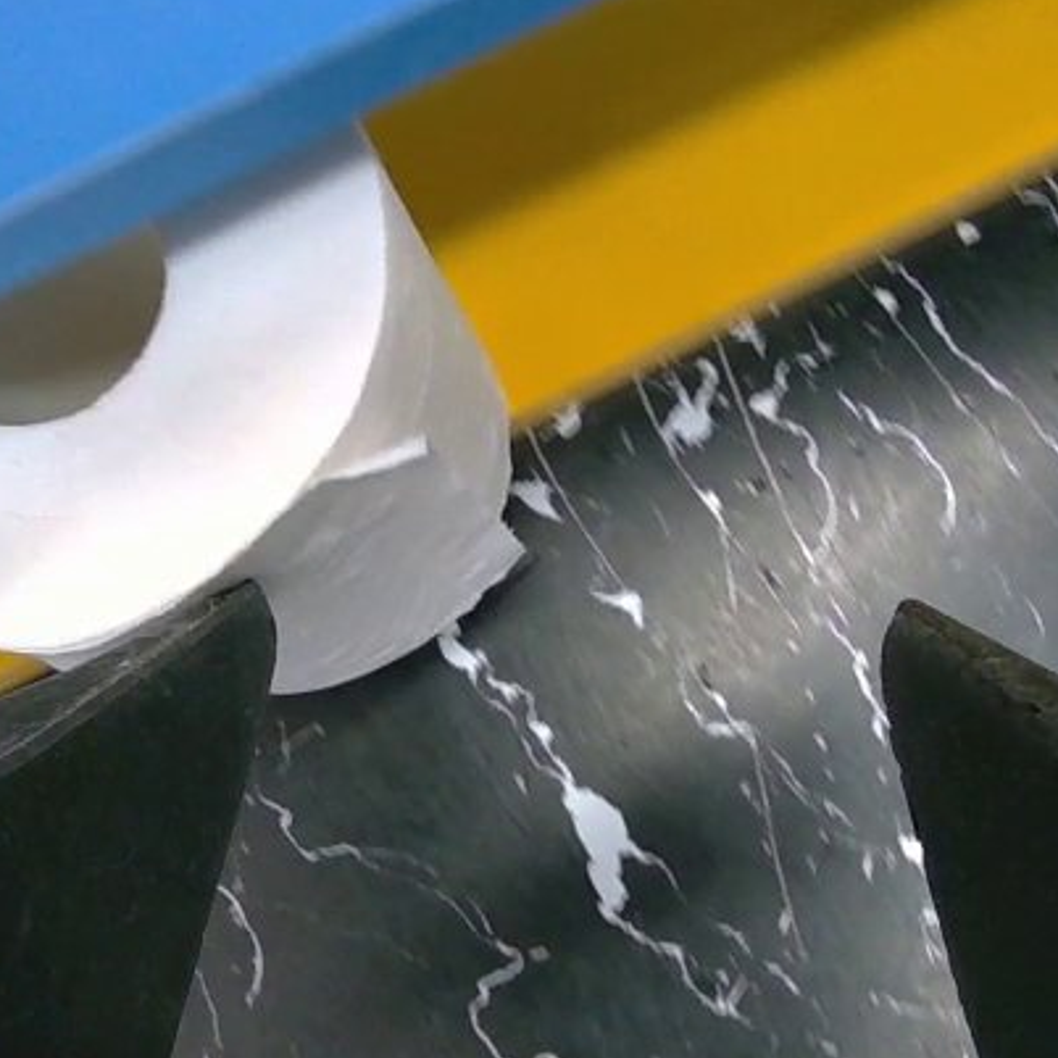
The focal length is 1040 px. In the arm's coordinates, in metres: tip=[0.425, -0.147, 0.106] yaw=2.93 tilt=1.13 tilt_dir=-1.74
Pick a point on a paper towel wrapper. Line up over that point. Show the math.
Paper towel wrapper: at (301, 435)
Spot straight below the gripper: (612, 681)
Error right in the picture ~ -0.034 m
Error up in the picture ~ 0.021 m
Picture right, in the arm's axes = (cos(yaw), sin(yaw)) = (cos(2.93), sin(2.93)) = (-0.978, 0.210)
Picture up, in the arm's axes = (-sin(yaw), cos(yaw)) = (-0.210, -0.978)
Move = error right * picture right + error up * picture up = -0.034 * (-0.978, 0.210) + 0.021 * (-0.210, -0.978) = (0.029, -0.028) m
Goal = tip + move = (0.425, -0.147) + (0.029, -0.028) = (0.454, -0.175) m
Length of the move = sqrt(0.029**2 + (-0.028)**2) = 0.040 m
Lined up before the move (within 0.02 m)? 0.040 >= 0.02, so no
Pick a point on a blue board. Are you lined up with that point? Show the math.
Blue board: at (19, 53)
Spot straight below the gripper: (612, 681)
Error right in the picture ~ -0.061 m
Error up in the picture ~ 0.060 m
Picture right, in the arm's axes = (cos(yaw), sin(yaw)) = (cos(2.93), sin(2.93)) = (-0.978, 0.210)
Picture up, in the arm's axes = (-sin(yaw), cos(yaw)) = (-0.210, -0.978)
Move = error right * picture right + error up * picture up = -0.061 * (-0.978, 0.210) + 0.060 * (-0.210, -0.978) = (0.047, -0.071) m
Goal = tip + move = (0.425, -0.147) + (0.047, -0.071) = (0.472, -0.218) m
Length of the move = sqrt(0.047**2 + (-0.071)**2) = 0.085 m
Lined up (within 0.02 m)? 0.085 >= 0.02, so no
